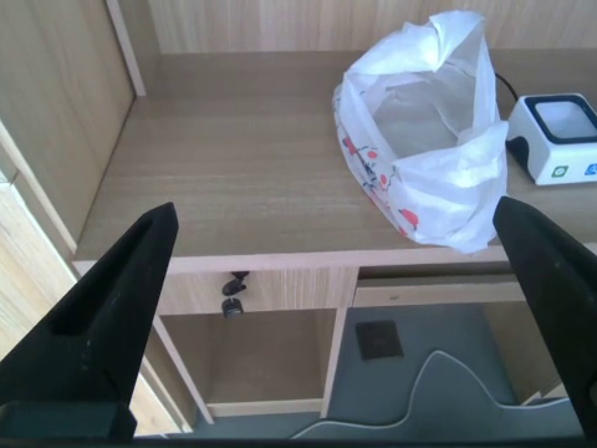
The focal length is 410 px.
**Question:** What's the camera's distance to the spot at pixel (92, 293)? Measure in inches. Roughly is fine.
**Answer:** It's roughly 4 in from the lens.

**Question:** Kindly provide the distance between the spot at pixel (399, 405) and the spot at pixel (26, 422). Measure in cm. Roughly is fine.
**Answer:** About 104 cm, straight-line.

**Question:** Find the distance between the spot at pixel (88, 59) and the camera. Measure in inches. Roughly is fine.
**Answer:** Looks like 19 in.

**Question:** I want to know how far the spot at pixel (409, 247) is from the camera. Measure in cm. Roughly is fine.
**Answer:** 44 cm.

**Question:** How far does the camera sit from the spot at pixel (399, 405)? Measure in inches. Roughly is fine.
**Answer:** It's about 38 in away.

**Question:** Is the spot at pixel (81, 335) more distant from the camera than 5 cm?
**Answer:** Yes.

